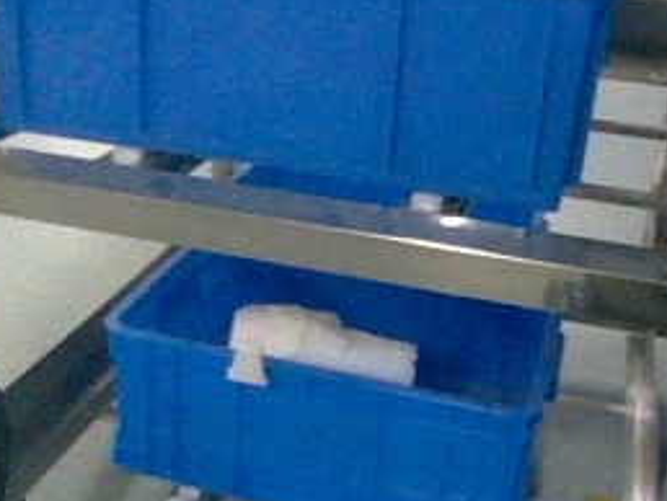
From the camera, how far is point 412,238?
69.2 centimetres
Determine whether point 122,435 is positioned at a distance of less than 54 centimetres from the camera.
no
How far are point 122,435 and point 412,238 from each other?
49.7 centimetres
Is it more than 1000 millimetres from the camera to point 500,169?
no
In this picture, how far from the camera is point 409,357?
97.3 centimetres
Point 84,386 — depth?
123.7 centimetres
